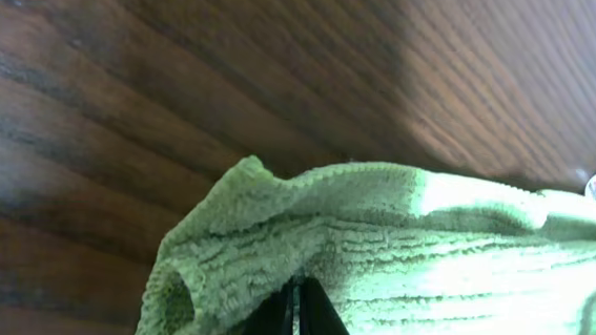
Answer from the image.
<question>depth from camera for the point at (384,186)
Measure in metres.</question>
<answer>roughly 0.100 metres</answer>
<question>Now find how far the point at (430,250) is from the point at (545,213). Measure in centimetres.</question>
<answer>roughly 7.0 centimetres</answer>
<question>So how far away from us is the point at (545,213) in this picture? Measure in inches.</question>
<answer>roughly 5.9 inches</answer>
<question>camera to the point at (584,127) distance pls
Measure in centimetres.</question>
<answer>roughly 18.8 centimetres</answer>
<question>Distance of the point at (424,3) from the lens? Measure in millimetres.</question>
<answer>roughly 105 millimetres</answer>
